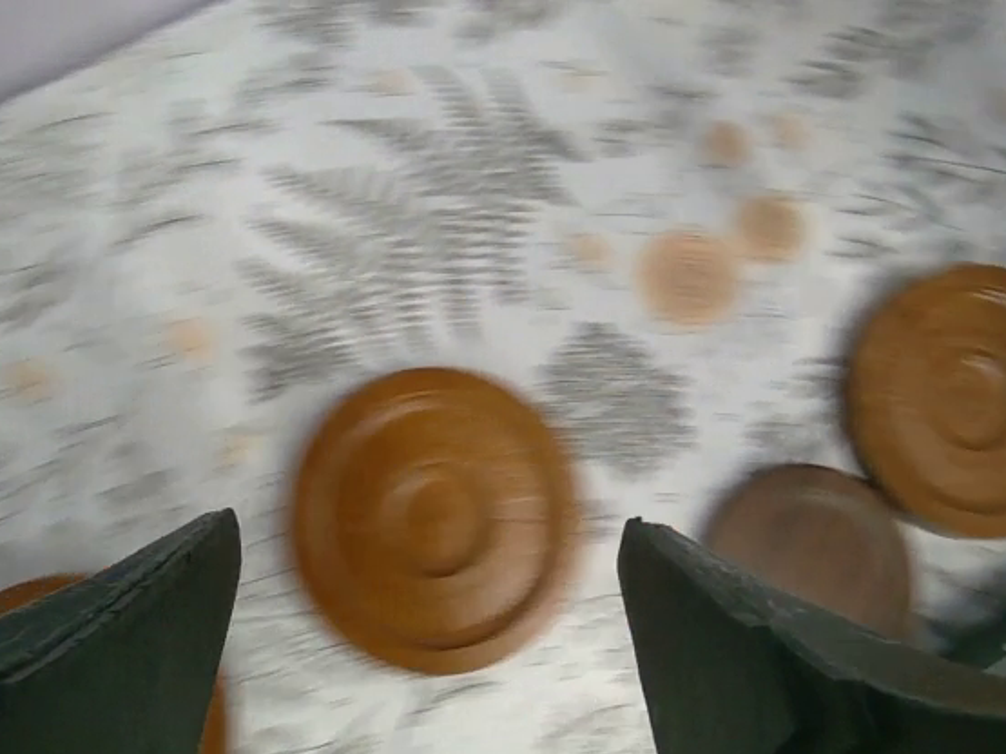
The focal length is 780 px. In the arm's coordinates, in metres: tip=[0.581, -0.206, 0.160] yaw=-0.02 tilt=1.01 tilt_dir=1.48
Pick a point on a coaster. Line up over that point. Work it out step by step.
Coaster: at (434, 490)
Going straight down, the gripper lands at: (397, 544)
Offset right in the picture ≈ 0.014 m
Offset up in the picture ≈ 0.019 m
Picture right, in the arm's axes = (cos(yaw), sin(yaw)) = (cos(-0.02), sin(-0.02)) = (1.000, -0.020)
Picture up, in the arm's axes = (-sin(yaw), cos(yaw)) = (0.020, 1.000)
Move = offset right × picture right + offset up × picture up = 0.014 × (1.000, -0.020) + 0.019 × (0.020, 1.000) = (0.014, 0.019) m
Target = tip + move = (0.581, -0.206) + (0.014, 0.019) = (0.595, -0.187) m
Length of the move = √(0.014² + 0.019²) = 0.024 m
Lined up already (within 0.02 m)? 0.024 ≥ 0.02, so no
